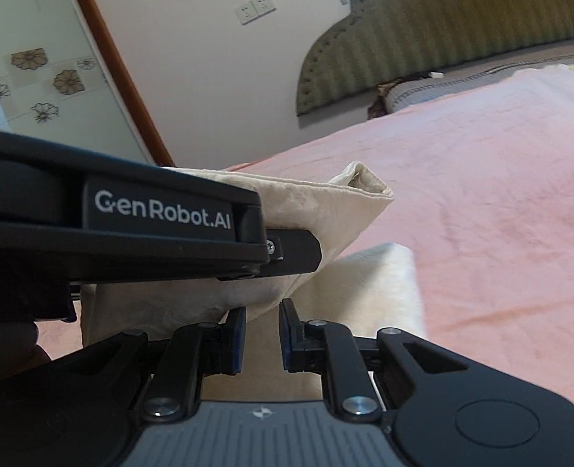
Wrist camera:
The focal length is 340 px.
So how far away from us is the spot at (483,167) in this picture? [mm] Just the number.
283
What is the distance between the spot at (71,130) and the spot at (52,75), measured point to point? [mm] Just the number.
283
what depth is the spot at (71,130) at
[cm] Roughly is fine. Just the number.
116
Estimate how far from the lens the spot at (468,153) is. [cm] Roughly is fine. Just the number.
32
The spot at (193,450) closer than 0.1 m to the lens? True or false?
True.
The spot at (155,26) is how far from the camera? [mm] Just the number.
1321
